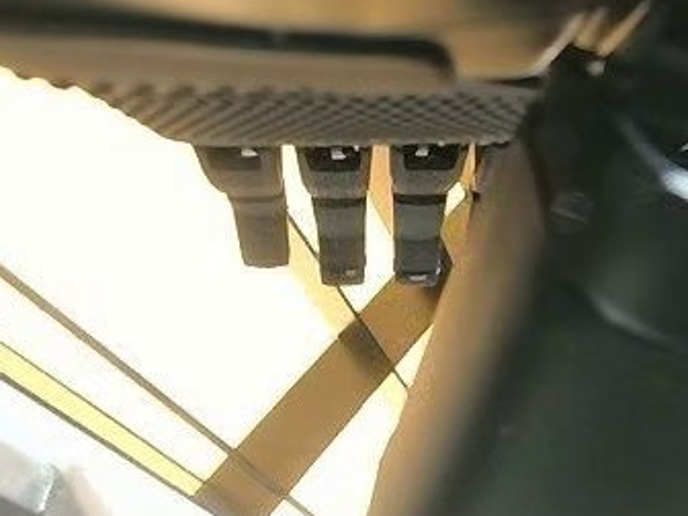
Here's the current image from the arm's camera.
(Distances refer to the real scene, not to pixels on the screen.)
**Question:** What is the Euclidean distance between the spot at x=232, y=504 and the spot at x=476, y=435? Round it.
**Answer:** 78 centimeters

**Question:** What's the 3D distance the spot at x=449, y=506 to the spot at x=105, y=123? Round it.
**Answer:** 57 centimeters

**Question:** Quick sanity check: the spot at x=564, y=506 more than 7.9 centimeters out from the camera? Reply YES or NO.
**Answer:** NO

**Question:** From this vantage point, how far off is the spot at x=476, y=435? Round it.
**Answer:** 6 centimeters

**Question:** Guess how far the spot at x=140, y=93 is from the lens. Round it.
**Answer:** 7 centimeters

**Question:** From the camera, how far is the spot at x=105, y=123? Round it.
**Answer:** 57 centimeters

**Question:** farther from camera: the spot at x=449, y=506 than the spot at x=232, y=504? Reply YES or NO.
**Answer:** NO

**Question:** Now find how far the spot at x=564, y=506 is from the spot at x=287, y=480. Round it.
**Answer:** 82 centimeters

